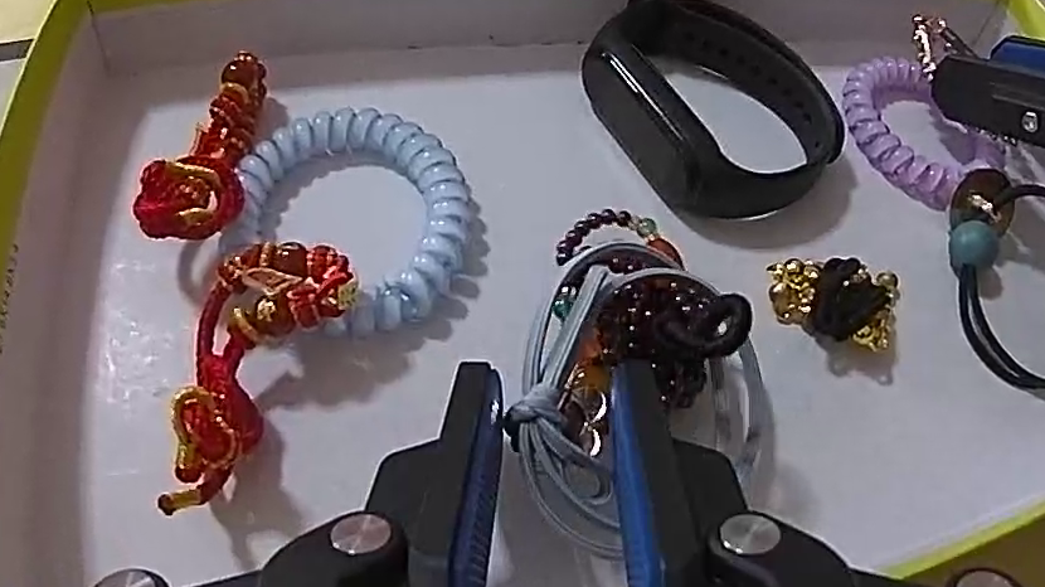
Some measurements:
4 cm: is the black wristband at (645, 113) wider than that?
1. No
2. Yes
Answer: 2. Yes
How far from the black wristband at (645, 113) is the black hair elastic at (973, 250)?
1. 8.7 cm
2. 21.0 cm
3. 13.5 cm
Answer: 1. 8.7 cm
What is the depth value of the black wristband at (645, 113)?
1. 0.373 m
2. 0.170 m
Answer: 2. 0.170 m
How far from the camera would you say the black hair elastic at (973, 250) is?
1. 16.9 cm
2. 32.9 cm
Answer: 1. 16.9 cm
